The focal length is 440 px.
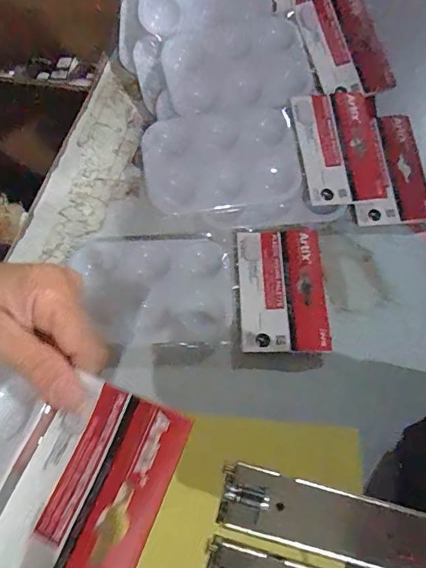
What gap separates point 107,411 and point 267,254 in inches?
7.79

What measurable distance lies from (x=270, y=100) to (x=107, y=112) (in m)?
0.158

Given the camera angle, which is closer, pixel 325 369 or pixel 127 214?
pixel 325 369

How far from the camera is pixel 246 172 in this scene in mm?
373

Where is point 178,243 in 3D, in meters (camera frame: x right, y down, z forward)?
(-0.028, -0.032, 0.355)

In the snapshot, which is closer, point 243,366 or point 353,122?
point 243,366

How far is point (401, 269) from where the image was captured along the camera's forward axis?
357 mm

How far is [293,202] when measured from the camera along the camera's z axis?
0.369m

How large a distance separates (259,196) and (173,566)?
27.3 centimetres

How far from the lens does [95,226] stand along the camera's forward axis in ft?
1.222

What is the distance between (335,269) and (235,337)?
0.326 ft

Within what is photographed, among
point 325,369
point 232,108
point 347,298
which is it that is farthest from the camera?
point 232,108

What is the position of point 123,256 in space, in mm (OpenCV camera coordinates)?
(-71, -21, 350)

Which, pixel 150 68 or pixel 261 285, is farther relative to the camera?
pixel 150 68

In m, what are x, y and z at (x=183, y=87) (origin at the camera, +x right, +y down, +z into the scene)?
(-0.026, -0.171, 0.396)

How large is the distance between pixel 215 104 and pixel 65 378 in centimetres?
28.4

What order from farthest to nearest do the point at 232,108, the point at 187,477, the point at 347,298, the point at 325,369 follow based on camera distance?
the point at 232,108 > the point at 347,298 > the point at 325,369 > the point at 187,477

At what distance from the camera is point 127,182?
39.2cm

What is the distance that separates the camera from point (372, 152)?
1.268ft

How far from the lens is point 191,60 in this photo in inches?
15.95

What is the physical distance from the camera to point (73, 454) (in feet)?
0.617

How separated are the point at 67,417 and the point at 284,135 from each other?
0.287 meters

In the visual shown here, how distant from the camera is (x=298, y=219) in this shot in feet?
1.197
